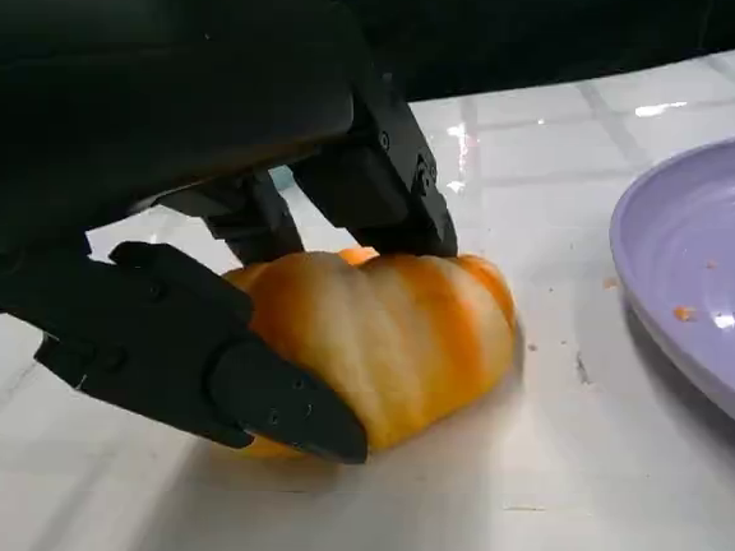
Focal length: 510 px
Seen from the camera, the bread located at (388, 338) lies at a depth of 12.7 centimeters.
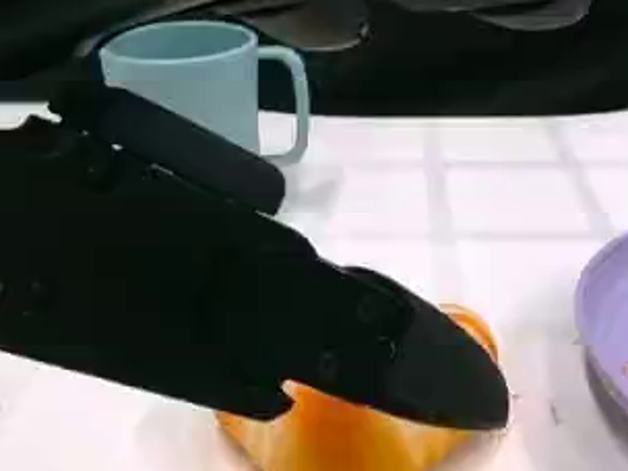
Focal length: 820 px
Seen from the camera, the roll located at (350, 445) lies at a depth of 26.9 centimeters.
